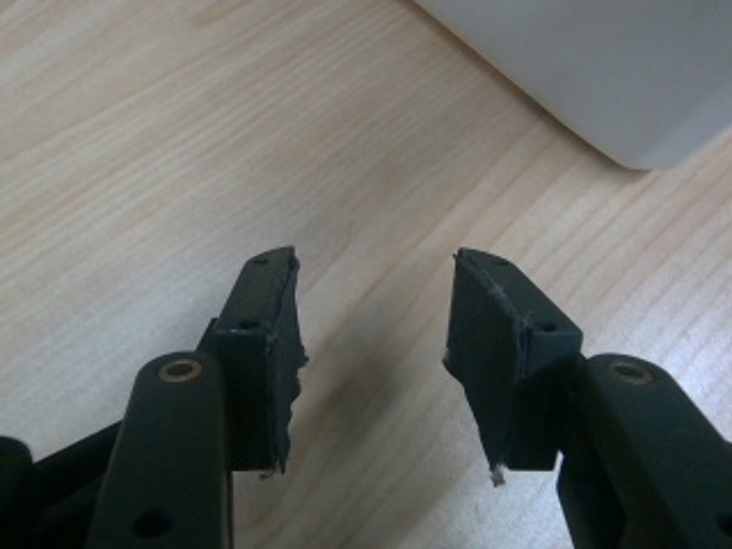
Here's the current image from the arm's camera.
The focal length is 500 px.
How much extra depth does point [328, 149] have over point [552, 367]? No need to be exact. Answer: 7 cm.
Estimate how far point [30, 419] lies from point [472, 81] in the physical scene. No need to be exact. Answer: 16 cm.
Could you estimate how far point [392, 184] is from the camera? No need to be exact. Answer: 14 cm.
What's the distance to point [419, 415] from the camera position? No need to be exact. Answer: 12 cm.
Depth-wise, point [309, 106] or point [30, 419]: which comes first? Answer: Point [30, 419].
